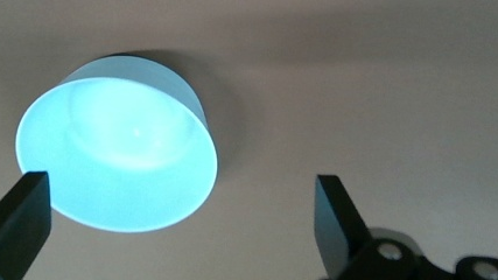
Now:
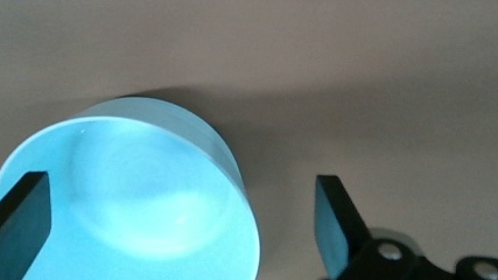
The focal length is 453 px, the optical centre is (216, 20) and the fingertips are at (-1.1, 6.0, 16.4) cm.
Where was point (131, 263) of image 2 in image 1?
[111, 173]
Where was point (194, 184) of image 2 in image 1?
[166, 120]
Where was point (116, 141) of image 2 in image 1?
[105, 88]
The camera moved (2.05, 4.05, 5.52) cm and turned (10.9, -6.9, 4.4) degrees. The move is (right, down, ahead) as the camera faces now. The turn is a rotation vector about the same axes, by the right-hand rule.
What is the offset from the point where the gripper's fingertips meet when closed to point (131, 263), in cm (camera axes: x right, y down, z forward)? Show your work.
In image 1: (111, 173)
Lens distortion: small
Corrected for the turn = (111, 173) rotated by (-10.9, 6.9, -4.4) degrees = (177, 279)
Parallax in x = 177 - 131 = 46 px
Pixels from centre = 177 - 216 = -39 px
Depth = (focal length * move right - pixels from centre * move ahead) / parallax = (453 * 2.05 - (-39) * 5.52) / 46 = (928.65 - (-215.28)) / 46 = 1143.93 / 46 = 24.9 cm
Right of the camera = (x - centre x) * depth / focal length = (131 - 216) * 24.9 / 453 = -4.7 cm
Down from the camera = (y - centre y) * depth / focal length = (263 - 20) * 24.9 / 453 = 13.4 cm
Offset = (right, down, depth) - fingertips = (-4.7, 13.4, 24.9) - (-1.1, 6.0, 16.4) = (-3.6, 7.4, 8.5) cm
Would the fingertips close on that exact spot? no
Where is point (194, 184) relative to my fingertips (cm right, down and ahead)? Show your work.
In image 1: (166, 120)
Lens distortion: small
Corrected for the turn = (166, 120) rotated by (-10.9, 6.9, -4.4) degrees = (231, 216)
Parallax in x = 231 - 194 = 37 px
Pixels from centre = 231 - 216 = 15 px
Depth = (focal length * move right - pixels from centre * move ahead) / parallax = (453 * 2.05 - 15 * 5.52) / 37 = (928.65 - 82.8) / 37 = 845.85 / 37 = 22.9 cm
Right of the camera = (x - centre x) * depth / focal length = (194 - 216) * 22.9 / 453 = -1.1 cm
Down from the camera = (y - centre y) * depth / focal length = (184 - 20) * 22.9 / 453 = 8.3 cm
Offset = (right, down, depth) - fingertips = (-1.1, 8.3, 22.9) - (-1.1, 6.0, 16.4) = (0.0, 2.3, 6.5) cm
Would the fingertips close on that exact spot? no
